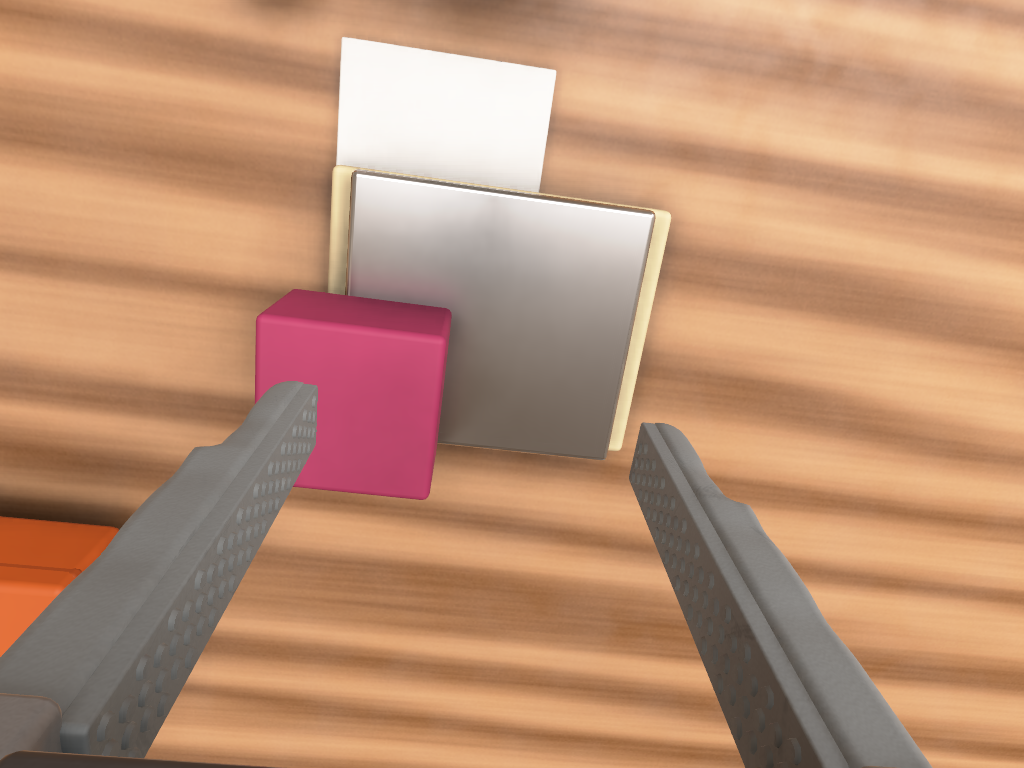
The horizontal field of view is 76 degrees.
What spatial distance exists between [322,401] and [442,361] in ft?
0.158

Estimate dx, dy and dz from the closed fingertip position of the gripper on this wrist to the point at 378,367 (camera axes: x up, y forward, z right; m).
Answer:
(0.019, 0.078, -0.042)

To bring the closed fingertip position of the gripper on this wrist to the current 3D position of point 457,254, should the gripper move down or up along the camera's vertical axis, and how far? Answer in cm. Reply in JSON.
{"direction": "up", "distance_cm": 6.8}

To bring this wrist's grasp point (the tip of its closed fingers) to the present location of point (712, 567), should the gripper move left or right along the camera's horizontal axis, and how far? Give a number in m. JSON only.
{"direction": "right", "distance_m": 0.043}

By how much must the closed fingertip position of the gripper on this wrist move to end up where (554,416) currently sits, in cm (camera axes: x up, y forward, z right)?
(-0.3, 14.2, 2.8)

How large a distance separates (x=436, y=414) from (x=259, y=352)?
0.227 ft

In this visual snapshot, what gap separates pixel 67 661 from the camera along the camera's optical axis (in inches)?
2.93

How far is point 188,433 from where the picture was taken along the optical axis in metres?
0.332

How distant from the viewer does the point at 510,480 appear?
349 millimetres

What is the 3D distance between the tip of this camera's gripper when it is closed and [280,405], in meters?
0.049

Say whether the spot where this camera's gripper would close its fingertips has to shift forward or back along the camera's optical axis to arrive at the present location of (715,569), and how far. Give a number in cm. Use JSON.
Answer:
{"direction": "back", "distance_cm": 5.5}

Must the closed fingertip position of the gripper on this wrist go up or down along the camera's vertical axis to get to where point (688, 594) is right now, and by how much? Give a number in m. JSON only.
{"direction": "down", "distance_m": 0.027}

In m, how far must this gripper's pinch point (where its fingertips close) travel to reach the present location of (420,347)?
0.084

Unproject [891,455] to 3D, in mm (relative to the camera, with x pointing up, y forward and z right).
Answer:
(-38, 353, 204)

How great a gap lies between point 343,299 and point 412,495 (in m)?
0.087

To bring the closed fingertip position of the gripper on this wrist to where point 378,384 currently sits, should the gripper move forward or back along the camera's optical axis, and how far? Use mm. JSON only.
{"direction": "forward", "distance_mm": 80}

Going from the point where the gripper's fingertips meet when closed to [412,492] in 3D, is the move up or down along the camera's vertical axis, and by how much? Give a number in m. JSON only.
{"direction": "down", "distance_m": 0.031}

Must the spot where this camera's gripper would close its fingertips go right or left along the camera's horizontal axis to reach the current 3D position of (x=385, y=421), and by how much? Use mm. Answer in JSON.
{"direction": "left", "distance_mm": 40}

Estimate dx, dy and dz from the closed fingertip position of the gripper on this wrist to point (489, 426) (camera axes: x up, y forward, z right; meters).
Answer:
(-0.008, 0.142, -0.002)

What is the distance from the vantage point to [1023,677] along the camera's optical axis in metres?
0.413
